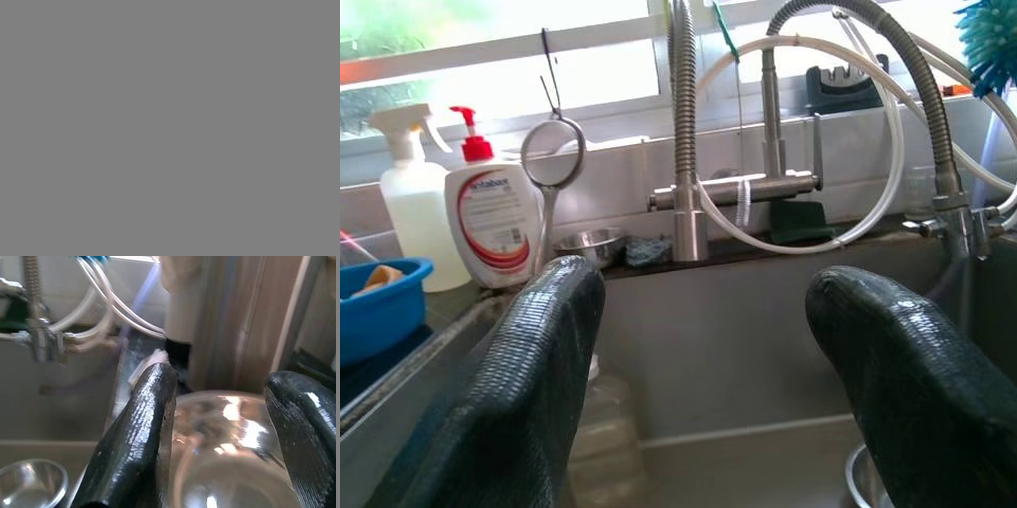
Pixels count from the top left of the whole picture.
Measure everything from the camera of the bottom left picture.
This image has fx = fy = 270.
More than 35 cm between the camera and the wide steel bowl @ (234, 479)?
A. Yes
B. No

B

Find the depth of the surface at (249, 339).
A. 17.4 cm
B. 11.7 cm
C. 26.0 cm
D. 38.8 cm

C

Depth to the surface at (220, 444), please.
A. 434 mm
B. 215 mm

B

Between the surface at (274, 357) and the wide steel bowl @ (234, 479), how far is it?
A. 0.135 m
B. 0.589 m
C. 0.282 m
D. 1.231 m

A

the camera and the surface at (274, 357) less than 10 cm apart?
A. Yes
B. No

B

